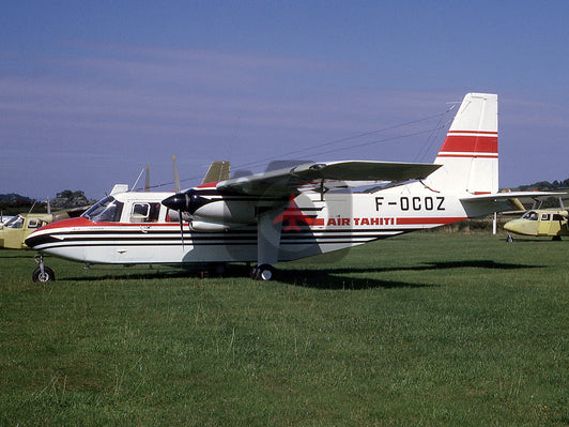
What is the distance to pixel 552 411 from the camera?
5.34 metres

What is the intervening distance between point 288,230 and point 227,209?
229 centimetres

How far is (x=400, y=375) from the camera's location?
6.43m

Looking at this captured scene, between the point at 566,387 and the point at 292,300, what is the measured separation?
638 centimetres

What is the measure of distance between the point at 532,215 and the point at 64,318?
31883 mm

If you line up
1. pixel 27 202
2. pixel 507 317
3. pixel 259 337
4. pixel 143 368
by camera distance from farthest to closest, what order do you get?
pixel 27 202
pixel 507 317
pixel 259 337
pixel 143 368

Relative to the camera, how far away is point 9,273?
708 inches

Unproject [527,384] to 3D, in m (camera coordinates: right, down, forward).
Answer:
(2.49, 1.75, 6.10)

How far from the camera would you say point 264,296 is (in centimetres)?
1224

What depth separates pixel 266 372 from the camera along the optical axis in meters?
6.55

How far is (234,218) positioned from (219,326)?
6445 millimetres

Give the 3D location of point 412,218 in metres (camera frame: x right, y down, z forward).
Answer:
(3.68, 0.15, 17.20)

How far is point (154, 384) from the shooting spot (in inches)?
239

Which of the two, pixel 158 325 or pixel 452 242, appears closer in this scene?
pixel 158 325

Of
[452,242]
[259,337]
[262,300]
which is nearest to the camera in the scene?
[259,337]

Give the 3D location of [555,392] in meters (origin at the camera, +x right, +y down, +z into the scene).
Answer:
(2.66, 1.75, 5.84)

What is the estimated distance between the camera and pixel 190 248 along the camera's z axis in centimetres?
1617

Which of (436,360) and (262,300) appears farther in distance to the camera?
(262,300)

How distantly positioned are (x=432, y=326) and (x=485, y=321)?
1028 mm

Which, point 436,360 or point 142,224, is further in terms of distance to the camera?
point 142,224

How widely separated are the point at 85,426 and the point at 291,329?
4173mm

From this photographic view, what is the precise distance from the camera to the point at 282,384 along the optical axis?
6.16 meters

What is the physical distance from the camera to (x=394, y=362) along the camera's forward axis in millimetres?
6994
